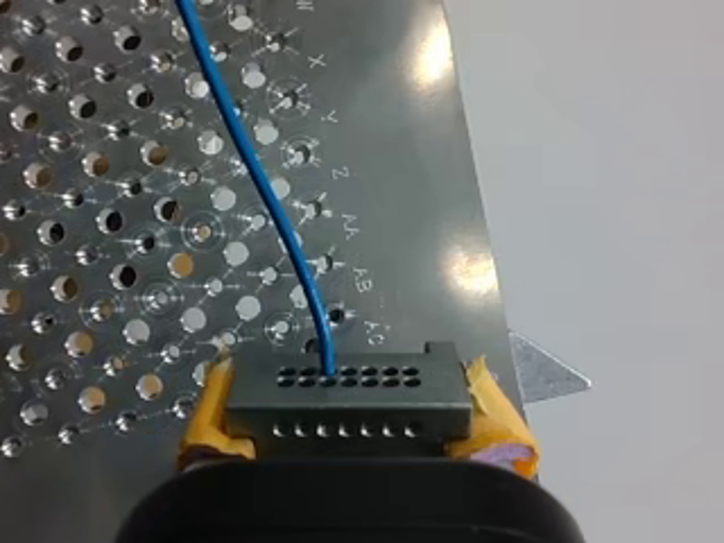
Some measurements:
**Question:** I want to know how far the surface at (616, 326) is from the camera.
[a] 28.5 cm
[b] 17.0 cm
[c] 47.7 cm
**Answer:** [a]

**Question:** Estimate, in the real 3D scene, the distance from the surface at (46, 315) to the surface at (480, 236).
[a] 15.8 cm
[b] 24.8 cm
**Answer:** [a]

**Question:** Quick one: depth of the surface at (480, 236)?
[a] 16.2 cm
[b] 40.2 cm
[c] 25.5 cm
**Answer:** [c]

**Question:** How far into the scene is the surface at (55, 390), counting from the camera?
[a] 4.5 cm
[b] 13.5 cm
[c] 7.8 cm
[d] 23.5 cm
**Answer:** [d]

